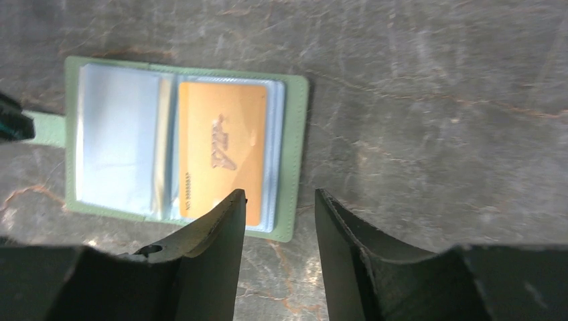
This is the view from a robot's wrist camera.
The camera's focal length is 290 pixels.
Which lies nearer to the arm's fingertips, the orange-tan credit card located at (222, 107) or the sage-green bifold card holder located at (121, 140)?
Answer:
orange-tan credit card
